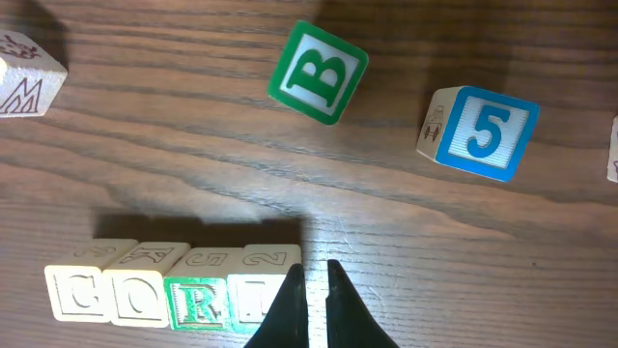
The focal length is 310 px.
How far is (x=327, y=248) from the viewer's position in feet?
0.535

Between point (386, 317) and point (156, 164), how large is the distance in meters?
0.147

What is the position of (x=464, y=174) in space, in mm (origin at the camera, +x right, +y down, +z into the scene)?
(76, 1, 148)

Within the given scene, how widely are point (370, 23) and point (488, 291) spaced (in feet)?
0.473

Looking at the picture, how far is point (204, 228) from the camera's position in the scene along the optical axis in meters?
0.168

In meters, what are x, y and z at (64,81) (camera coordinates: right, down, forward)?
(-0.124, -0.046, 0.159)

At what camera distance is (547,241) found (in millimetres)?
151

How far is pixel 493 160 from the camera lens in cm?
11.7

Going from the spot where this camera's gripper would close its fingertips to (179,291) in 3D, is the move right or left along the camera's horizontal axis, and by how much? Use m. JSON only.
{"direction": "left", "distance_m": 0.058}

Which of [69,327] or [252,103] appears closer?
[252,103]

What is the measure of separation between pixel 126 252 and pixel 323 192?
4.16 inches

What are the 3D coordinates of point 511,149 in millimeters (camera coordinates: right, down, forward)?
(76, -9, 116)

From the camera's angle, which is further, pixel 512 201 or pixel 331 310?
pixel 512 201

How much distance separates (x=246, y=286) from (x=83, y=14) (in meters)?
0.151

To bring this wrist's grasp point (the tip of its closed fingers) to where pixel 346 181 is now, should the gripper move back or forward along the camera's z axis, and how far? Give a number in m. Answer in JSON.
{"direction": "forward", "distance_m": 0.060}

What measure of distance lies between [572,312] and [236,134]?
0.192 metres

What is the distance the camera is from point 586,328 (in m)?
0.158

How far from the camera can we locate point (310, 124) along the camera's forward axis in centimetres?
15.1

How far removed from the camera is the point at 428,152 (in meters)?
0.128

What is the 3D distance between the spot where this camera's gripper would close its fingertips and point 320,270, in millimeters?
74

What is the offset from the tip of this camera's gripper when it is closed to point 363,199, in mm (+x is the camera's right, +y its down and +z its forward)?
(29, -21, 61)

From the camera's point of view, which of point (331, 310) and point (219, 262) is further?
point (219, 262)

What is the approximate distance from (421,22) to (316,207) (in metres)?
0.098

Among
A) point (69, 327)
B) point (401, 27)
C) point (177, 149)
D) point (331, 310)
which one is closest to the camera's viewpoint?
point (331, 310)

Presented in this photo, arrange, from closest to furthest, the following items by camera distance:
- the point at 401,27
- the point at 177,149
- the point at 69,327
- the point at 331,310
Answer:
the point at 331,310
the point at 401,27
the point at 177,149
the point at 69,327

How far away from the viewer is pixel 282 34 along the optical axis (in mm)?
144

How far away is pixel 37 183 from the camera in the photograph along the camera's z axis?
0.172 metres
